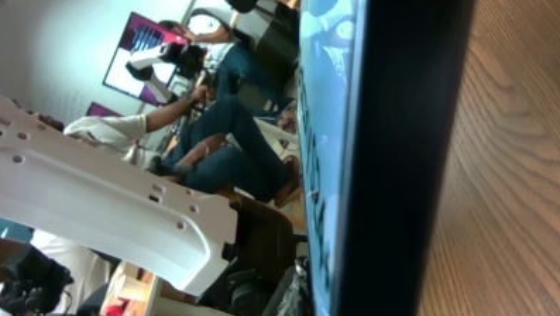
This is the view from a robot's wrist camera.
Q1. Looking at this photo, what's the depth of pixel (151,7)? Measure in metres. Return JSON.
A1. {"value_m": 3.82}

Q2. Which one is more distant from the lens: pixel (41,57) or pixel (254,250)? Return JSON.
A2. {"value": "pixel (41,57)"}

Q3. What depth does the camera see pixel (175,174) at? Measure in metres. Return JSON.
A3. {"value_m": 2.13}

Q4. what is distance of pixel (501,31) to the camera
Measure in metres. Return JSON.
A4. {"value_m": 0.41}

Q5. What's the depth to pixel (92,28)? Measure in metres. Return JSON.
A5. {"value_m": 3.84}

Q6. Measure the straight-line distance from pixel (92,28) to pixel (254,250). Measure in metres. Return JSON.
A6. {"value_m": 3.94}

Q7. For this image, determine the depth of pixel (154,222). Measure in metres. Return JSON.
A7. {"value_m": 0.34}

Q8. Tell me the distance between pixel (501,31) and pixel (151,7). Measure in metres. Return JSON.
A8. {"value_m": 3.79}

